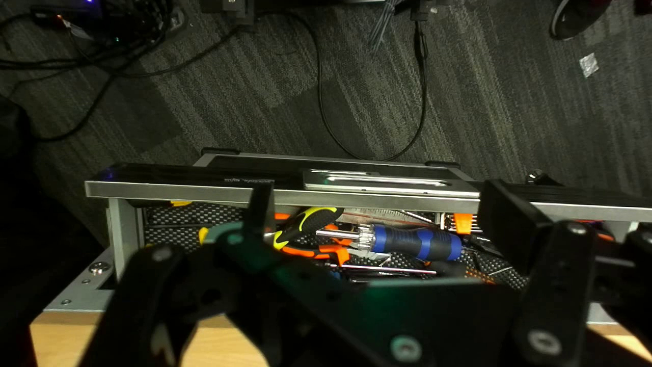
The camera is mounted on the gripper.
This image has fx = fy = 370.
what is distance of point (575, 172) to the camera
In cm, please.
About 160.0 cm

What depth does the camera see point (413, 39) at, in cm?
About 144.3 cm

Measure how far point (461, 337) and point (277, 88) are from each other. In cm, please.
About 148.0 cm

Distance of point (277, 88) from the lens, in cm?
About 148.1 cm

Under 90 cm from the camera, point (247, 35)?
No

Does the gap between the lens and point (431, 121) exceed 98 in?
No

